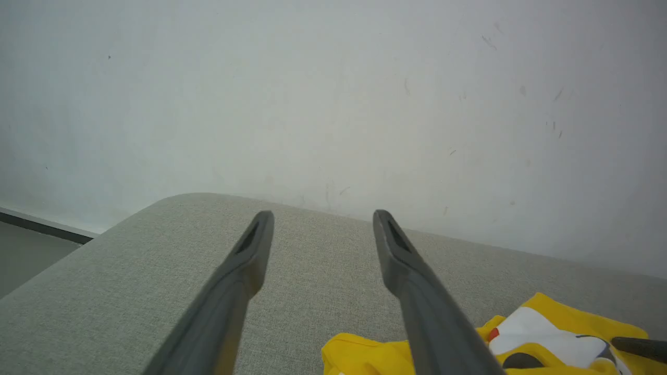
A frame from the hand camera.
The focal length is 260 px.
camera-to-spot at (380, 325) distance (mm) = 242
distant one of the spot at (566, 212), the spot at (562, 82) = spot at (566, 212)
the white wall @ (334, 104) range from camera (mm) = 508
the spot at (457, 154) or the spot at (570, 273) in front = spot at (570, 273)
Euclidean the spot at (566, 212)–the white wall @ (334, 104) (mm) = 528
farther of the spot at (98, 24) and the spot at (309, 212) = spot at (98, 24)
